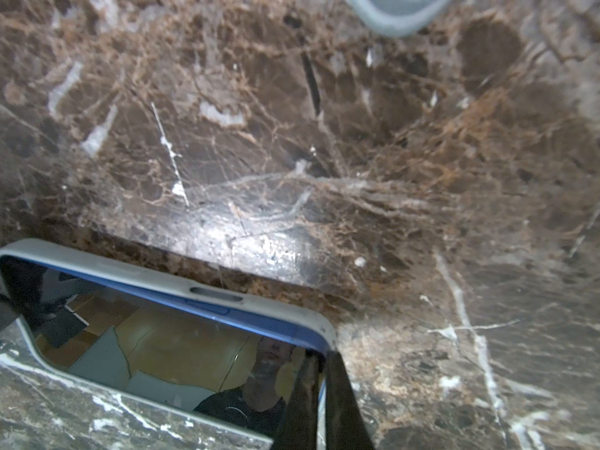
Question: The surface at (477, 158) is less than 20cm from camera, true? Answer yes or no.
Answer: Yes

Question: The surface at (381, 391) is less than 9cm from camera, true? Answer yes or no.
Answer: No

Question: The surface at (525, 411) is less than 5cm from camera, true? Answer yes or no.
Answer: No

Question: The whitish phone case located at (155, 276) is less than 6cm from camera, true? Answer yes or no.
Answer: No

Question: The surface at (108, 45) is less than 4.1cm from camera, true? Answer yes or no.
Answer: No

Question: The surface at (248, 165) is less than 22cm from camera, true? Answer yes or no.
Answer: Yes

